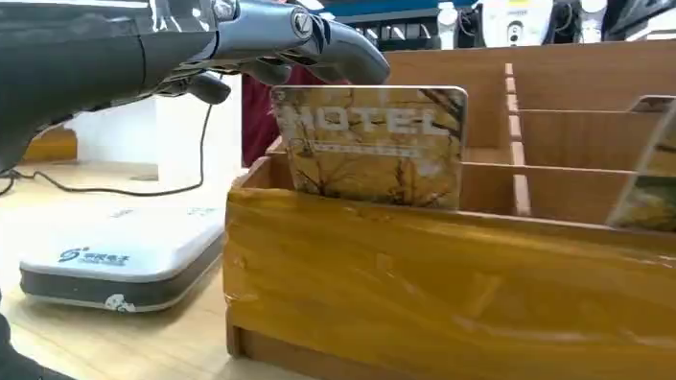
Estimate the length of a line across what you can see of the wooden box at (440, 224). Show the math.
Actual span ≈ 11.8 cm
Opposite edges: (227, 224), (602, 224)
Span in the image = 602 - 227 = 375 px
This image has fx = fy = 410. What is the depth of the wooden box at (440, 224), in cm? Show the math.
Distance from the camera = focal length · actual span / span in the image = 410 · 11.8 / 375 = 12.9 cm
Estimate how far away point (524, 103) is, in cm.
24.0
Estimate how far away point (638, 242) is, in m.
0.105
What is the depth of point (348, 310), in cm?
14.1
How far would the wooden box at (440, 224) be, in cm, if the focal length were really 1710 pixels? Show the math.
Distance from the camera = focal length · actual span / span in the image = 1710 · 11.8 / 375 = 53.8 cm
